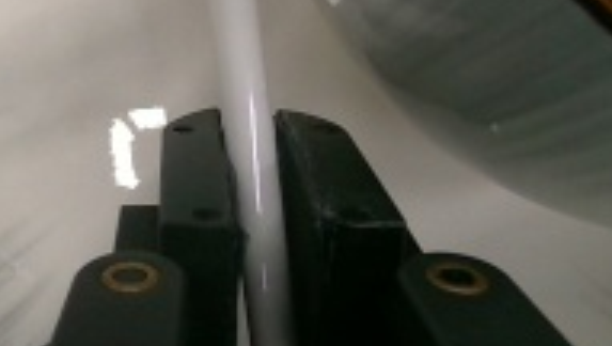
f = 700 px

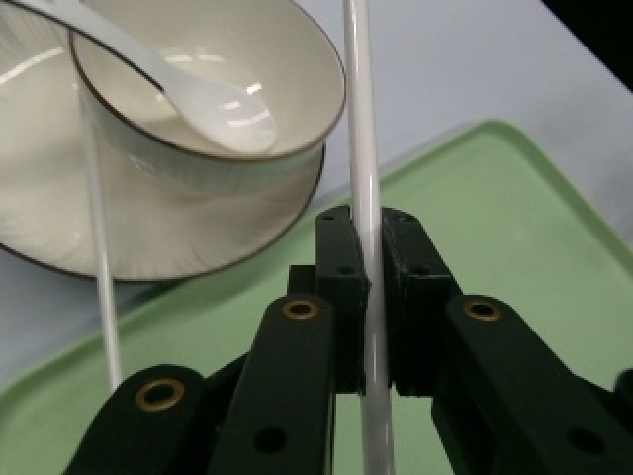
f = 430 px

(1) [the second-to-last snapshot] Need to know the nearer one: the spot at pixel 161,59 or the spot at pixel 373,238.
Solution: spot at pixel 373,238
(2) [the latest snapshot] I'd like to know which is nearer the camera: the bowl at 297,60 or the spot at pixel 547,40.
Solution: bowl at 297,60
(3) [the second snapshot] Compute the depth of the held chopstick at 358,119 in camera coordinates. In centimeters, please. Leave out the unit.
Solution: 11.3
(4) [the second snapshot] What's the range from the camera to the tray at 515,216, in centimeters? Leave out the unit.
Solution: 30.1
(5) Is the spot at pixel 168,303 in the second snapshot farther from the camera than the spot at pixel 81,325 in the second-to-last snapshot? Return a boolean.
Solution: True
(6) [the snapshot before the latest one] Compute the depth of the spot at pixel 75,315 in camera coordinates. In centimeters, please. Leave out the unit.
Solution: 6.4
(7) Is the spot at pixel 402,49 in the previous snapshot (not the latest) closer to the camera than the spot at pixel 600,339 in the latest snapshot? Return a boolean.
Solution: True
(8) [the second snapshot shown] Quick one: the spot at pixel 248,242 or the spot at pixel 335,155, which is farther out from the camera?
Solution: spot at pixel 335,155
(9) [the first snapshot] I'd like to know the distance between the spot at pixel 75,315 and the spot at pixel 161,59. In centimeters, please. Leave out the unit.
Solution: 6.4
